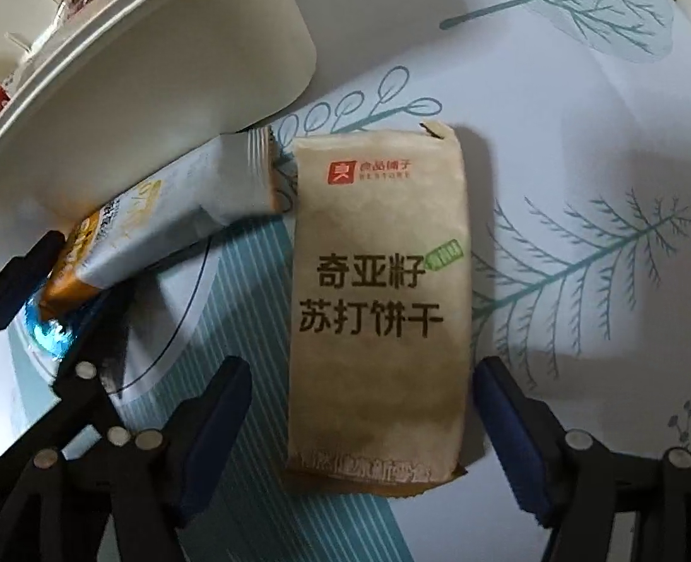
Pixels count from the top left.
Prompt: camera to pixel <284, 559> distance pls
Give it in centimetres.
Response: 13 cm

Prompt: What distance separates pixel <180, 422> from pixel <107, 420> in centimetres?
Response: 6 cm

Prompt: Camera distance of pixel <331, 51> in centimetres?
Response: 14 cm

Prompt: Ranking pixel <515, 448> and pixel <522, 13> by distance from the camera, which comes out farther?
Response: Pixel <522, 13>

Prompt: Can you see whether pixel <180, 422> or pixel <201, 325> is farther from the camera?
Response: Pixel <201, 325>

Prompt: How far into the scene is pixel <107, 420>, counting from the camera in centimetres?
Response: 11 cm

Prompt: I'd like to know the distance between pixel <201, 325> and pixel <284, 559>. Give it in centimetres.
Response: 11 cm

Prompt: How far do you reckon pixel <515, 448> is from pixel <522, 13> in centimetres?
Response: 16 cm

